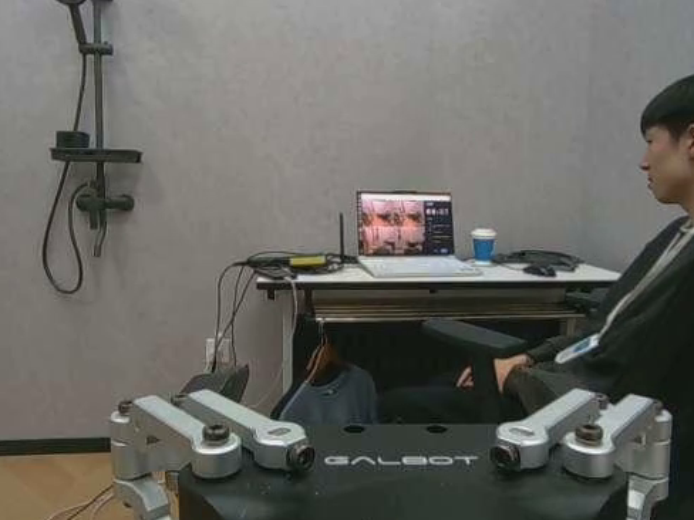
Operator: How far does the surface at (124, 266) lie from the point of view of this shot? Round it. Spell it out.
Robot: One hundred sixty-seven centimetres.
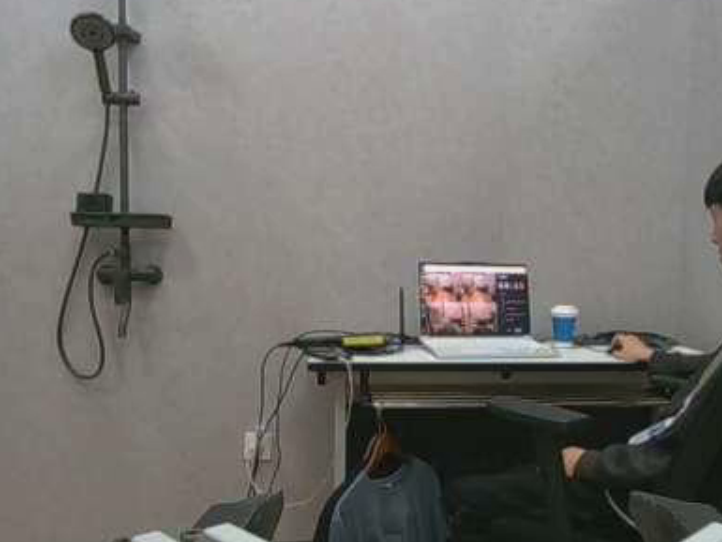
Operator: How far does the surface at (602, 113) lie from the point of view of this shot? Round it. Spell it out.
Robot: Two hundred one centimetres.
